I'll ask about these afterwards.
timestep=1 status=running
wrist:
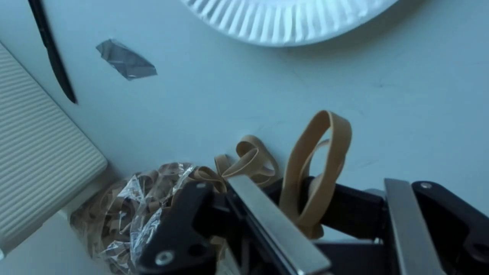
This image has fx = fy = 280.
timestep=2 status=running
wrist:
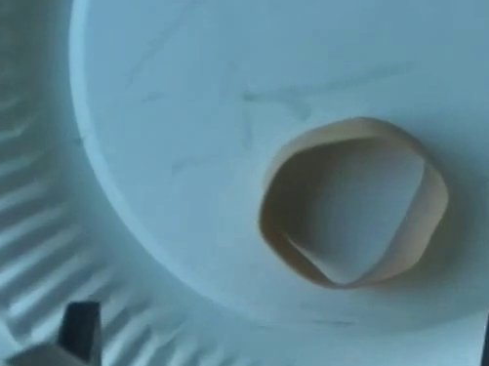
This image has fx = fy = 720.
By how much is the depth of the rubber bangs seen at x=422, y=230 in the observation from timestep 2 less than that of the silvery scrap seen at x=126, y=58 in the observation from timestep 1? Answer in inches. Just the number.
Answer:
5.1
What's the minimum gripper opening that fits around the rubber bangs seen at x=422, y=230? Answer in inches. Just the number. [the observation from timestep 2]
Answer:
1.7
